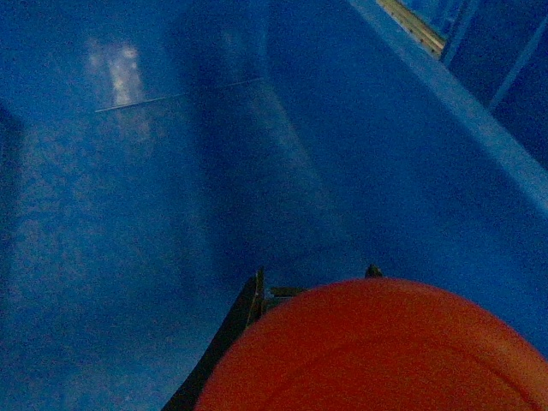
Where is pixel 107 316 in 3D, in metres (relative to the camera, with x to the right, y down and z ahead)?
(-0.139, 0.083, 0.277)

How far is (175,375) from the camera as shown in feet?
0.835

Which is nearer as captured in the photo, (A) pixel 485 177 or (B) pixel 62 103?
(A) pixel 485 177

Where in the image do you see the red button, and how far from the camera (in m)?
[377, 351], 0.057 m

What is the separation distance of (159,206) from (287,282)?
0.468 ft

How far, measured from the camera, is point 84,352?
26.2 cm

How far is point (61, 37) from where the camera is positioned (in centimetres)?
32.9

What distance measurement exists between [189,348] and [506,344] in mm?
246

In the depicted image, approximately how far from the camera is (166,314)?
27.8 cm

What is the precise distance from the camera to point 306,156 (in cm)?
36.5

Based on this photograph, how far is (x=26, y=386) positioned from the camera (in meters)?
0.249

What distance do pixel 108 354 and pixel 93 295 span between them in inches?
2.02

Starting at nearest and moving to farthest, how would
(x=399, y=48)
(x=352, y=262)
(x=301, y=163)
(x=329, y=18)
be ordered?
(x=399, y=48) → (x=329, y=18) → (x=352, y=262) → (x=301, y=163)

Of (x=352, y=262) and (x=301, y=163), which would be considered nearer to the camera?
(x=352, y=262)

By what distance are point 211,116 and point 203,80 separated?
0.167ft

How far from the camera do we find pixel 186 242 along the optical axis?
0.313m

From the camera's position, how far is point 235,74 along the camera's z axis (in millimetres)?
417

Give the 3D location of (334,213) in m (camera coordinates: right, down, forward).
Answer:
(0.050, 0.000, 0.330)
